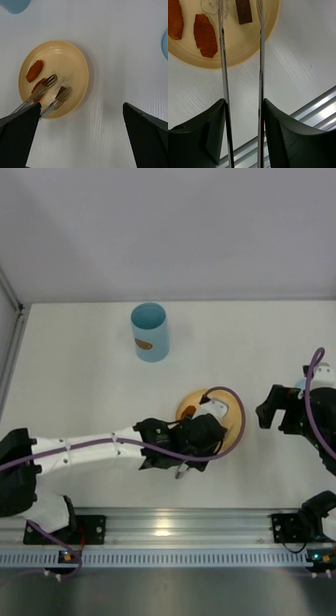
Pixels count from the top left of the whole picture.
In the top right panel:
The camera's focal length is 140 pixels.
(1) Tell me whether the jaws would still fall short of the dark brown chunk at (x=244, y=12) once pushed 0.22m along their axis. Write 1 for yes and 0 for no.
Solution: 0
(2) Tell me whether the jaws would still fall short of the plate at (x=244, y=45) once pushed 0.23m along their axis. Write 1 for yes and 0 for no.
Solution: 0
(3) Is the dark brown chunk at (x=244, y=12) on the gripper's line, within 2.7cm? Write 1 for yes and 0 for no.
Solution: 0
